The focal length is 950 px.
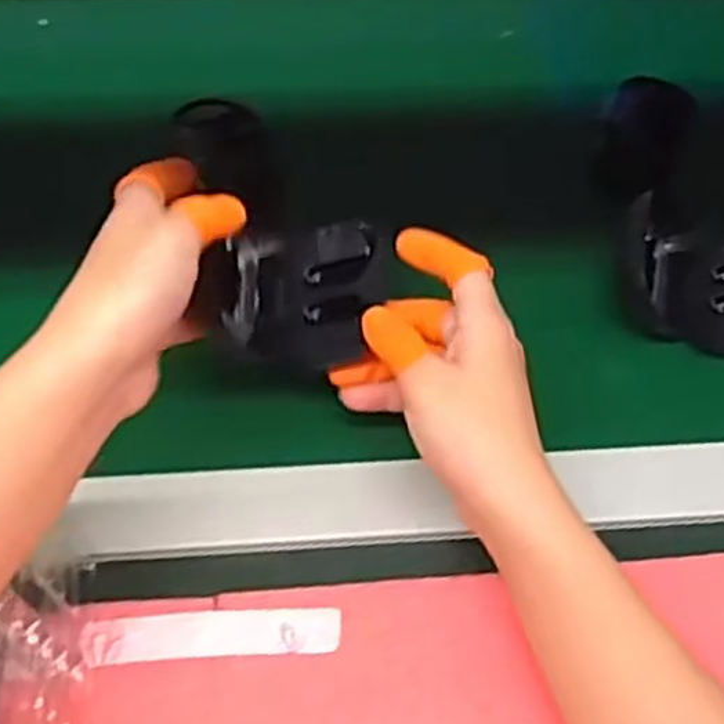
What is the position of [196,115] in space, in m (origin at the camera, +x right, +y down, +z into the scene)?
(-0.106, -0.161, 0.613)

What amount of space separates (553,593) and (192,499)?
16.7cm

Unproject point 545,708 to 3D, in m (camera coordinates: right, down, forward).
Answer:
(0.081, 0.149, 0.427)

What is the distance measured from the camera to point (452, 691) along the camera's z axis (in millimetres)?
435

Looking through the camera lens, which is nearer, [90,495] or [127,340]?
[127,340]

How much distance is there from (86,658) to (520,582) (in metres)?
0.194

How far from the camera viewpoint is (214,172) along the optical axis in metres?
0.598

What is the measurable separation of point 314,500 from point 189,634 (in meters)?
0.080

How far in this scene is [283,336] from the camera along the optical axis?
1.626 feet

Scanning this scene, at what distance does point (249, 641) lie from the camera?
0.448 meters

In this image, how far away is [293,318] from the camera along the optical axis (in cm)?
50.1

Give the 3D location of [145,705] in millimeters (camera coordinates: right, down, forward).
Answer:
(-92, 147, 437)

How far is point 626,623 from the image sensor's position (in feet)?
1.267

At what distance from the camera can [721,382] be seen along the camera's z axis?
737 mm

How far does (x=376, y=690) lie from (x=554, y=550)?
0.347 feet

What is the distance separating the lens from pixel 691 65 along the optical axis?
863 millimetres

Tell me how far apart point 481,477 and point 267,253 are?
183 millimetres

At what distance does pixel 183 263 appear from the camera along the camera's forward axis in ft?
1.317

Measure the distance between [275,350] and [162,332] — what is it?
99mm
